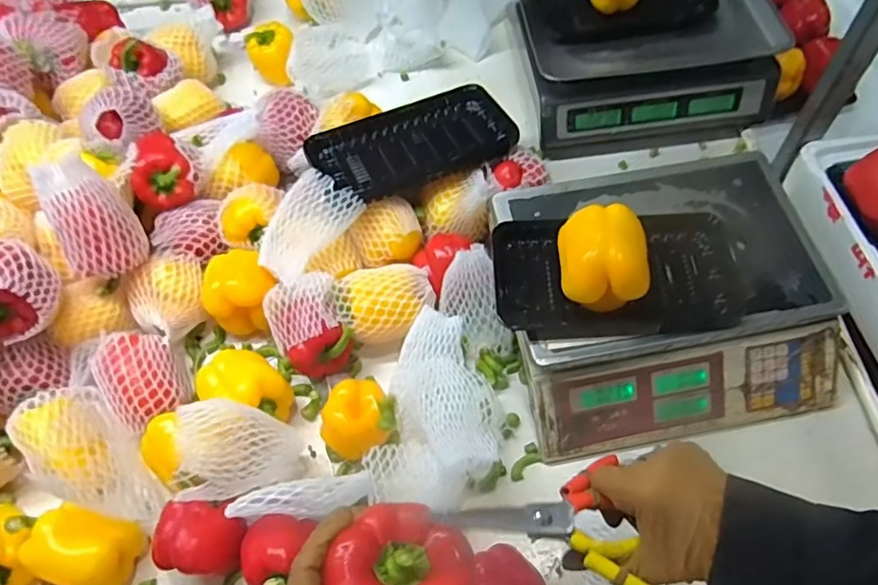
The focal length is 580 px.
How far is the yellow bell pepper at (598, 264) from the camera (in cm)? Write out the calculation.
Edge pixels: (603, 205), (603, 312)
Actual span ~ 10.7 cm
Span in the image = 312 - 205 = 107 px
Depth = focal length * actual span / span in the image = 580 * 10.7 / 107 = 58.0 cm
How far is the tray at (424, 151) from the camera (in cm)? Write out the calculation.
Edge pixels: (321, 174), (507, 114)
Actual span ~ 24.9 cm
Span in the image = sqrt((507 - 321)**2 + (174 - 114)**2) = 195 px
Depth = focal length * actual span / span in the image = 580 * 24.9 / 195 = 74.1 cm
